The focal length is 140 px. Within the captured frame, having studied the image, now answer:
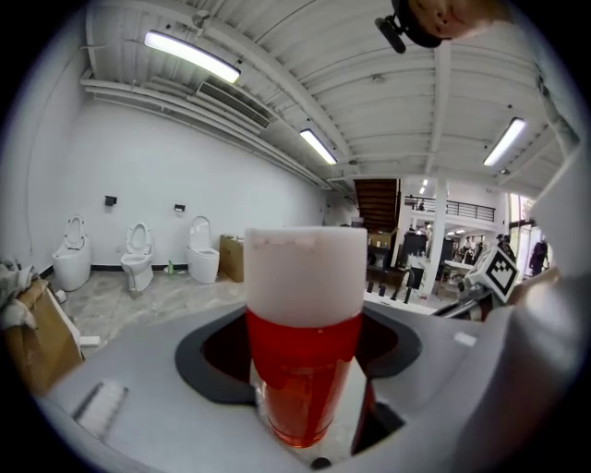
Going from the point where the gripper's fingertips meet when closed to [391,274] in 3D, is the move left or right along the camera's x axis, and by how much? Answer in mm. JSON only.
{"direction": "right", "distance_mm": 2135}

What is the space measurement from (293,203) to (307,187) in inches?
33.58

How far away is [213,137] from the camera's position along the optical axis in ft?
6.540

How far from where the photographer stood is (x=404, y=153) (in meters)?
1.958

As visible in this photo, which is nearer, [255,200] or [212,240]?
[212,240]

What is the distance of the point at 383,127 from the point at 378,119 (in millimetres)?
211

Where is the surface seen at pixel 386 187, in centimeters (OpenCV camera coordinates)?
(259.6, -140.0, 356.7)

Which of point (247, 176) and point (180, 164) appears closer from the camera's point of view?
point (180, 164)

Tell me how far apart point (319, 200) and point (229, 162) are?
3459mm

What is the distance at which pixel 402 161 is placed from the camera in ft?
8.288

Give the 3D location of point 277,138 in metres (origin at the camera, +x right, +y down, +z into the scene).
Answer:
(-0.449, -2.095, 2.637)

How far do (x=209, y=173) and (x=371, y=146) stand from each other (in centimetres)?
318.9

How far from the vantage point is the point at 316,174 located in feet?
13.505

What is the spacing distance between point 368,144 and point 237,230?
3.219 m

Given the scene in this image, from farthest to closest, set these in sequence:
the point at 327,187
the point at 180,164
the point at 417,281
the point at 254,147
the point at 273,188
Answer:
1. the point at 327,187
2. the point at 273,188
3. the point at 254,147
4. the point at 417,281
5. the point at 180,164

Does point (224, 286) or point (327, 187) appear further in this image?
point (327, 187)

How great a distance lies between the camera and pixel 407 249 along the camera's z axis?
2781 millimetres

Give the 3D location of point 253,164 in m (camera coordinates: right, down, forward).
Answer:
(-0.975, -1.522, 2.763)

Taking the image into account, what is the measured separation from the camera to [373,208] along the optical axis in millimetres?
4386

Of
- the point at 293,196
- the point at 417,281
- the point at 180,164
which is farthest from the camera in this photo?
the point at 293,196

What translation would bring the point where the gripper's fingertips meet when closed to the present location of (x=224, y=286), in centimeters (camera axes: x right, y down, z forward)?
(-108.0, 71.3, 170.9)

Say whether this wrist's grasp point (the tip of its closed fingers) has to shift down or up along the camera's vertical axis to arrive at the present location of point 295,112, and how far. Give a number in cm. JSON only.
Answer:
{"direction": "up", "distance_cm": 208.5}

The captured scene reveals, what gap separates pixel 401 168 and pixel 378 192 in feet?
3.766

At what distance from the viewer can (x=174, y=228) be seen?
1800mm

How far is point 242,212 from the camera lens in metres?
2.755

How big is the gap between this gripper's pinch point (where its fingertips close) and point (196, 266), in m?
2.255

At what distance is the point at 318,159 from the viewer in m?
3.352
